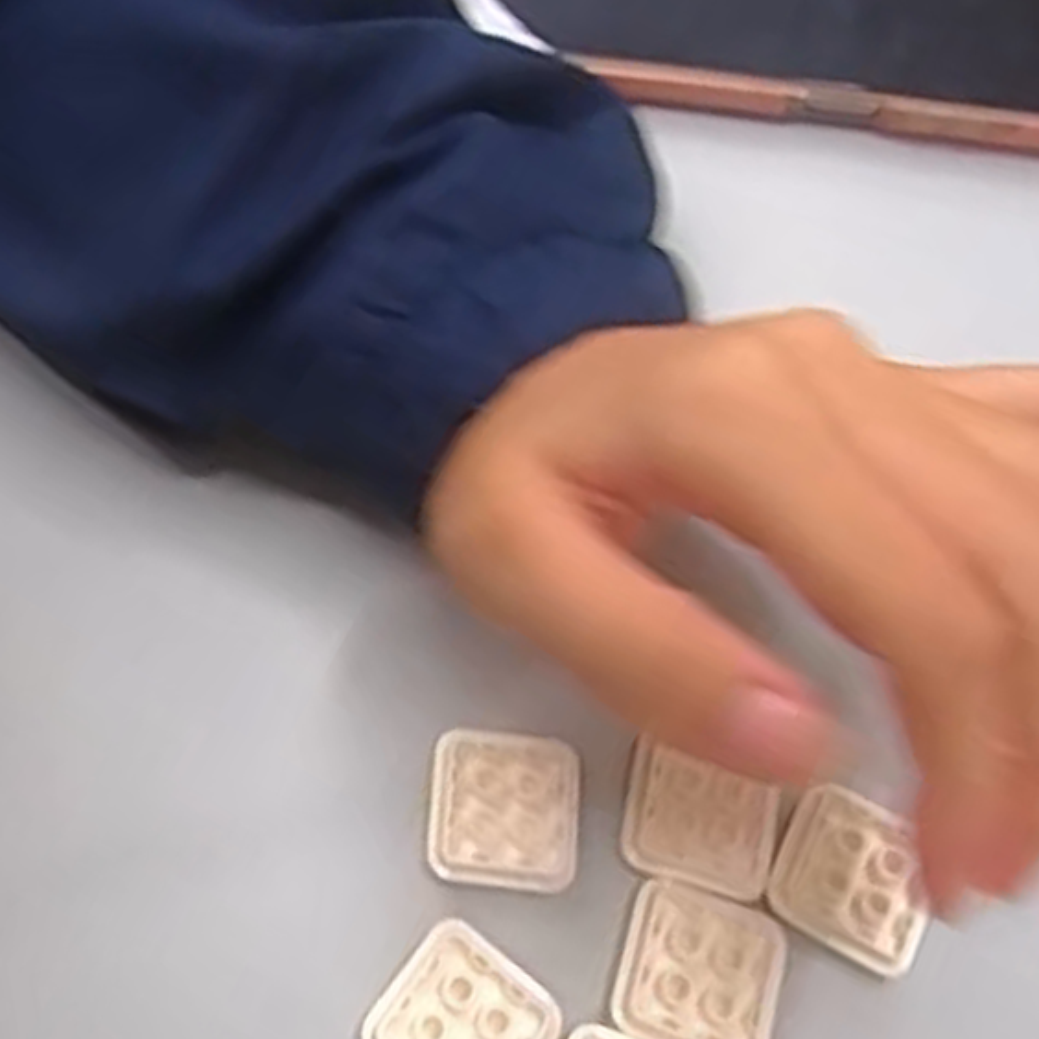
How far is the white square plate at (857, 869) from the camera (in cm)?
24.5
